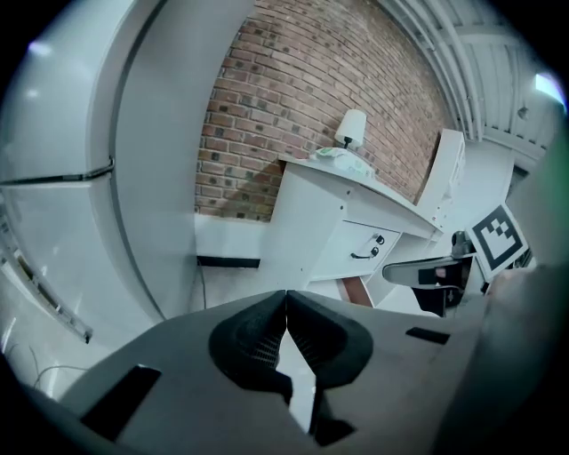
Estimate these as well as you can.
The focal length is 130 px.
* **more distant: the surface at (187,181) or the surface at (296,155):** surface at (296,155)
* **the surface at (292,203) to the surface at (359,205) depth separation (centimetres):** 26.4
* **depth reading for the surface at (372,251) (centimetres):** 36.2
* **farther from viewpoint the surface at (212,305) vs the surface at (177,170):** surface at (212,305)
